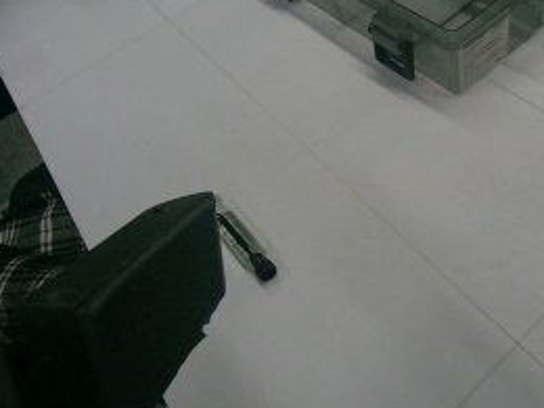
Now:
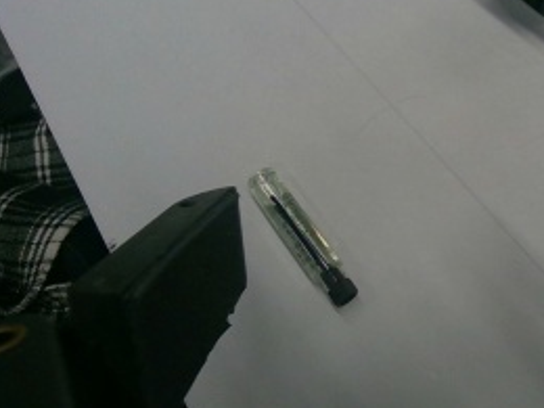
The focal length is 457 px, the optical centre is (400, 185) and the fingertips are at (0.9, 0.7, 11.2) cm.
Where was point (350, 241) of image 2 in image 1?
[275, 239]
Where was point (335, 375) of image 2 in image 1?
[260, 331]
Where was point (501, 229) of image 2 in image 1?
[383, 220]
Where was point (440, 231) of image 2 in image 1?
[339, 225]
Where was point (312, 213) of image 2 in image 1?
[247, 222]
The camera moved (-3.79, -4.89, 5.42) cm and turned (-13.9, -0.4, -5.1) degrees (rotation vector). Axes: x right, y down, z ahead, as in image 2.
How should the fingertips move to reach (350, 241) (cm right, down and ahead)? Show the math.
In image 1: (275, 239)
Lens distortion: small
With the camera's turn undone = (275, 239) rotated by (13.9, 0.4, 5.1) degrees = (279, 116)
Disparity in y = 116 - 241 = -125 px
Pixels from centre = 116 - 185 = -69 px
Depth = (focal length * move down - pixels from centre * move ahead) / disparity = (457 * (-4.89) - (-69) * 5.42) / (-125) = (-2234.73 - (-373.98)) / (-125) = -1860.75 / (-125) = 14.9 cm
Right of the camera = (x - centre x) * depth / focal length = (350 - 400) * 14.9 / 457 = -1.6 cm
Down from the camera = (y - centre y) * depth / focal length = (241 - 185) * 14.9 / 457 = 1.8 cm
Offset = (right, down, depth) - fingertips = (-1.6, 1.8, 14.9) - (0.9, 0.7, 11.2) = (-2.5, 1.1, 3.7) cm
Would closing now pinch that exact spot? no
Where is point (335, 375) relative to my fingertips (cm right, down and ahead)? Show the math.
In image 1: (260, 331)
Lens distortion: small
With the camera's turn undone = (260, 331) rotated by (13.9, 0.4, 5.1) degrees = (262, 203)
Disparity in y = 203 - 375 = -172 px
Pixels from centre = 203 - 185 = 18 px
Depth = (focal length * move down - pixels from centre * move ahead) / disparity = (457 * (-4.89) - 18 * 5.42) / (-172) = (-2234.73 - 97.56) / (-172) = -2332.29 / (-172) = 13.6 cm
Right of the camera = (x - centre x) * depth / focal length = (335 - 400) * 13.6 / 457 = -1.9 cm
Down from the camera = (y - centre y) * depth / focal length = (375 - 185) * 13.6 / 457 = 5.7 cm
Offset = (right, down, depth) - fingertips = (-1.9, 5.7, 13.6) - (0.9, 0.7, 11.2) = (-2.8, 5.0, 2.4) cm
Would closing now pinch that exact spot? no
